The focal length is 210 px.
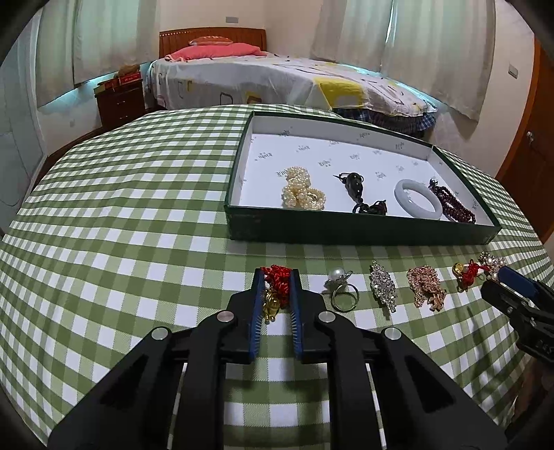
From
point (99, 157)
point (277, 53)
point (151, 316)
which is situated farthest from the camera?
point (277, 53)

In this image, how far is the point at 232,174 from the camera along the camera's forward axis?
161 mm

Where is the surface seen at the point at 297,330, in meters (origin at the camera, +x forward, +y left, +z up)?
(0.075, -0.008, -0.042)

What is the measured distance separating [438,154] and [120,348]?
0.483 metres

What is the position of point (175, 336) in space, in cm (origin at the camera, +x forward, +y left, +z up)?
(6.7, 3.9, -4.4)

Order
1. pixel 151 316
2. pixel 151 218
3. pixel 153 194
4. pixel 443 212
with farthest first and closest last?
pixel 443 212
pixel 153 194
pixel 151 218
pixel 151 316

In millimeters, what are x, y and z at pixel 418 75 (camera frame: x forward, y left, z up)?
(1058, -1077, 1123)

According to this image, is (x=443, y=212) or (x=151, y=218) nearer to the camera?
(x=151, y=218)

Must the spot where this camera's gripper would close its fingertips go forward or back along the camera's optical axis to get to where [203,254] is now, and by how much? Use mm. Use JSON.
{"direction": "forward", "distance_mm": 19}

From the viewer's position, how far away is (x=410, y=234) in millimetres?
158

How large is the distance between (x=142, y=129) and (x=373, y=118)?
0.742m

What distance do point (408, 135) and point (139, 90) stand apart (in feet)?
7.095

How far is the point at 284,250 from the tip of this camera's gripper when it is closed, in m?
0.033

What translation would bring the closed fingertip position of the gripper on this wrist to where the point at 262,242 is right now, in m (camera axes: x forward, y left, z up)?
(0.032, 0.011, 0.020)

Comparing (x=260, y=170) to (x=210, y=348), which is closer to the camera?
(x=210, y=348)

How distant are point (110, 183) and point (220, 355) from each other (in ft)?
0.817

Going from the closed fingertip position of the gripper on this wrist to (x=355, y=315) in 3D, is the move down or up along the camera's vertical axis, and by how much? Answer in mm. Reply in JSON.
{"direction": "down", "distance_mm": 26}

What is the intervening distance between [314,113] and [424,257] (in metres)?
0.393

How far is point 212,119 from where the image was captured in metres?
0.333

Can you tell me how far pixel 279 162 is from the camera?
0.243 meters

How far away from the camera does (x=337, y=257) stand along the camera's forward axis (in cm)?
15.8

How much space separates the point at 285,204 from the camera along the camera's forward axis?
19.2 cm

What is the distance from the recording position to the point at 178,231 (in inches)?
6.35

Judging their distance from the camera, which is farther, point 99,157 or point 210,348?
point 99,157

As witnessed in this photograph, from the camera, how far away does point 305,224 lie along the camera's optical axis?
0.477 feet

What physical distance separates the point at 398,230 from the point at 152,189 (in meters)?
0.236

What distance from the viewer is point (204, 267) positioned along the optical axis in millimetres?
142
